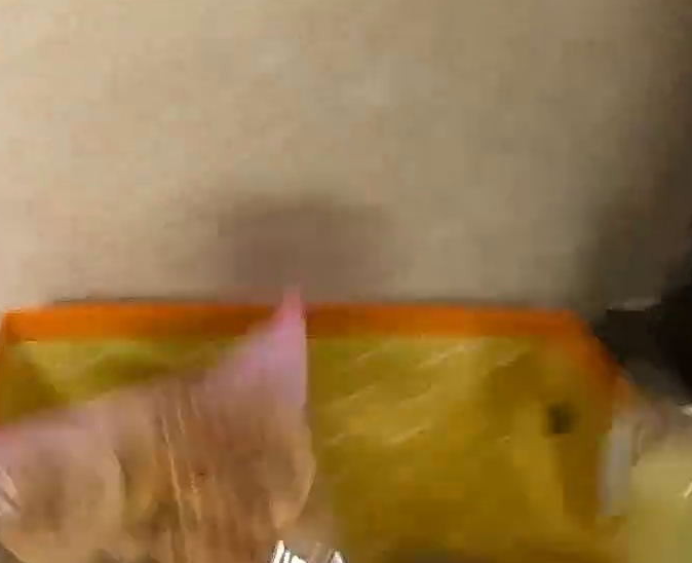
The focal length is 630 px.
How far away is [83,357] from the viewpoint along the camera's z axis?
30.1 centimetres

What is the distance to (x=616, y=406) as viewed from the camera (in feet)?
1.091

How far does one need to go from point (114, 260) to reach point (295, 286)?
0.377ft

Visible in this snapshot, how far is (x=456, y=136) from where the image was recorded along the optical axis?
0.388 metres

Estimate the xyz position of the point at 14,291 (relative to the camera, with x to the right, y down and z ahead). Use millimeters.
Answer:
(-192, 1, 335)

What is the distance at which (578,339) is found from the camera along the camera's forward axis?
379 millimetres

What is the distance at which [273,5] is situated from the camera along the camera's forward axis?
0.309 meters

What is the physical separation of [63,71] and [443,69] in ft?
0.693

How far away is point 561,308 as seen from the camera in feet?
1.644

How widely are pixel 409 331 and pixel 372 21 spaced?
6.91 inches

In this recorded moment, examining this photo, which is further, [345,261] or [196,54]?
[345,261]

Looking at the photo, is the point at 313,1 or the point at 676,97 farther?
the point at 676,97

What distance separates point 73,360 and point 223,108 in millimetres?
155

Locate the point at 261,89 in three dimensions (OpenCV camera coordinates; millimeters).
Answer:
(-42, -104, 331)

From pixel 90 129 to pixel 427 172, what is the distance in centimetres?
20.1

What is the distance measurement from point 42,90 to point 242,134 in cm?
11.0

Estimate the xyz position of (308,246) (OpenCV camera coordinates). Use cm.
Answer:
(-2.3, -2.2, 39.2)

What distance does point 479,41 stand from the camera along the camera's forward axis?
36.0 cm

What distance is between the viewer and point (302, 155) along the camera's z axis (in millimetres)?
360

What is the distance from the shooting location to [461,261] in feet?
1.446
